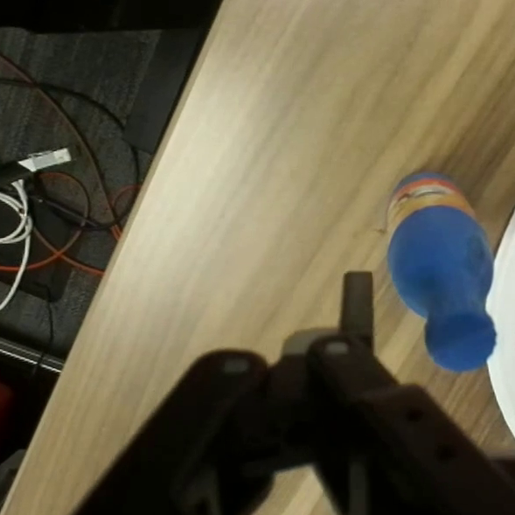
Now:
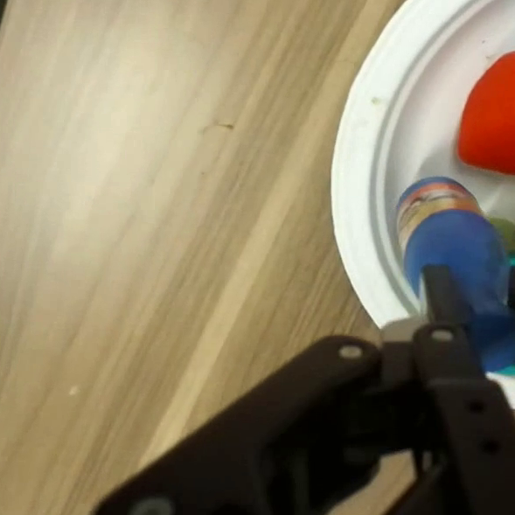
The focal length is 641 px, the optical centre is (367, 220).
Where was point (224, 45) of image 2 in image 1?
[385, 152]
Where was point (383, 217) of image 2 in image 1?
out of view
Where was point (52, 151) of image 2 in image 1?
[202, 247]
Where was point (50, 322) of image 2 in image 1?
hidden
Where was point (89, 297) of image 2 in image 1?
hidden
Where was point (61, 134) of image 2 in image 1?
[214, 231]
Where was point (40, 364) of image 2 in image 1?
hidden
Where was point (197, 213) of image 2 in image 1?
hidden
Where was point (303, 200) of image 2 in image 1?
hidden
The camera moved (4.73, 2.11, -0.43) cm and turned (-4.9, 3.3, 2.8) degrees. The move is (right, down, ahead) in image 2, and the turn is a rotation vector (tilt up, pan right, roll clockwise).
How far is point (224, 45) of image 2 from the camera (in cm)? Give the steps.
In image 1: (385, 152)
Lens distortion: small
With the camera's turn undone = (385, 152) rotated by (4.9, -3.3, -2.8) degrees = (343, 96)
Disparity in x = 343 − 224 = 119 px
Pixels from centre = 343 − 367 = -24 px
Depth = (focal length × move right − pixels from centre × move ahead) ÷ disparity = (641 × 4.73 − (-24) × (-0.43)) ÷ 119 = (3031.93 − 10.32) ÷ 119 = 3021.61 ÷ 119 = 25.4 cm
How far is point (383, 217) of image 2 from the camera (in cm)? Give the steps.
In image 1: out of view, so can't triangulate
Depth ≈ 26.8 cm
